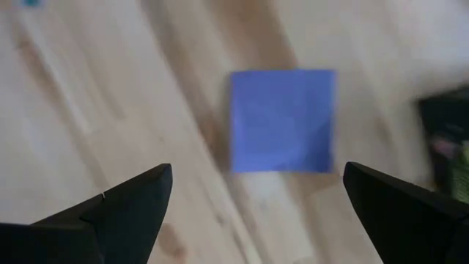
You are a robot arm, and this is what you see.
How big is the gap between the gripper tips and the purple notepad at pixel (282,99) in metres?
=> 0.081 metres
